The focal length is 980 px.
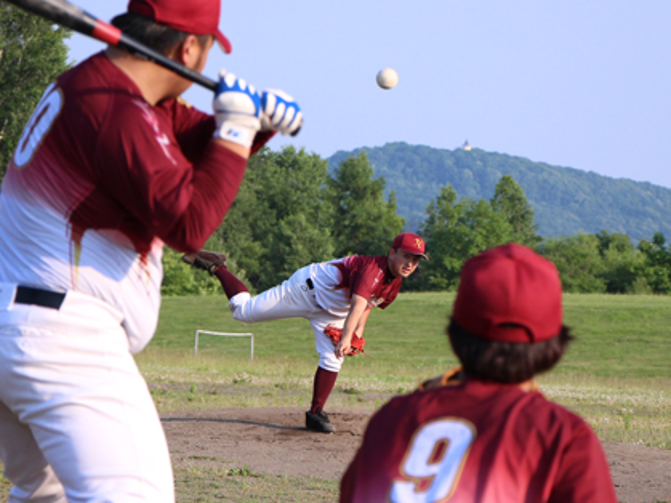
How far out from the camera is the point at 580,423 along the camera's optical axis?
7.13 ft

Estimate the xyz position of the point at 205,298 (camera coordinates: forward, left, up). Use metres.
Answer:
(53.03, 7.07, -2.58)

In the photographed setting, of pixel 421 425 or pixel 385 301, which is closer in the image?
pixel 421 425

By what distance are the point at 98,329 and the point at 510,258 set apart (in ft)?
4.01

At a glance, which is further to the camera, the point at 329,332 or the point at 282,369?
the point at 282,369

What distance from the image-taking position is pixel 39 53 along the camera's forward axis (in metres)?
46.8

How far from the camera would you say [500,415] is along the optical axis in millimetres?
2191

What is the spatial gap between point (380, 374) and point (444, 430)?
22892 millimetres

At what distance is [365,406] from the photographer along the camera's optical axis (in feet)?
49.9

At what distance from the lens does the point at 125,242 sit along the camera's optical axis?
2898 mm

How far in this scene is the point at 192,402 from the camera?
14.2m

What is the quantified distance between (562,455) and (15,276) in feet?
5.38

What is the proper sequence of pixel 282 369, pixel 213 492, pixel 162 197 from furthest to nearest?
pixel 282 369 > pixel 213 492 > pixel 162 197

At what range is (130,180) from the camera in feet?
8.77

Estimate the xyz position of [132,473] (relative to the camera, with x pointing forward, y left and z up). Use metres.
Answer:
(2.70, 0.57, -0.62)

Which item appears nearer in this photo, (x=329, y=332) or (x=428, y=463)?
(x=428, y=463)

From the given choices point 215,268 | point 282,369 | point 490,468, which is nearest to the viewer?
point 490,468

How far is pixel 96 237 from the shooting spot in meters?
2.85

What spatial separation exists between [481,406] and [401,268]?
8218mm

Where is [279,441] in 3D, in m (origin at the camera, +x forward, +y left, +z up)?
(10.40, 0.60, -2.03)

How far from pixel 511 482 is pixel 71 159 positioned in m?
1.54

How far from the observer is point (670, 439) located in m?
12.1

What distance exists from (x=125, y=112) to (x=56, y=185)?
1.02ft
